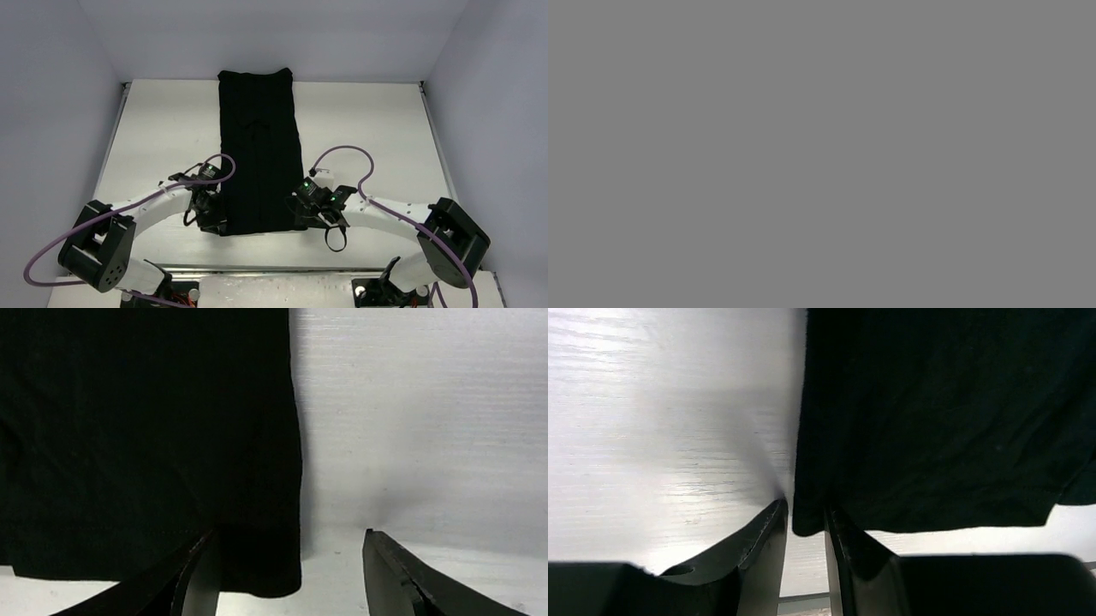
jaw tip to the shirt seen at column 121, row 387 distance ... 73mm
